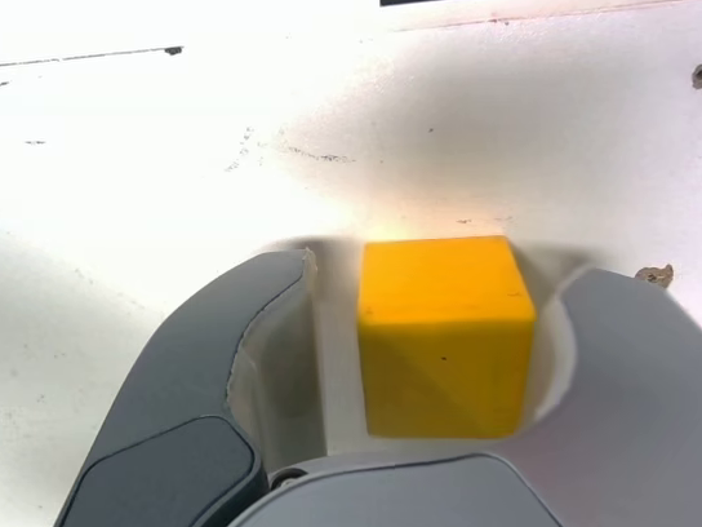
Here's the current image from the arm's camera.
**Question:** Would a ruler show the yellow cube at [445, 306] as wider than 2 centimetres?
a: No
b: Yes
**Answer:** b

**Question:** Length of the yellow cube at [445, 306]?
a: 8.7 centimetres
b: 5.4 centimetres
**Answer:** b

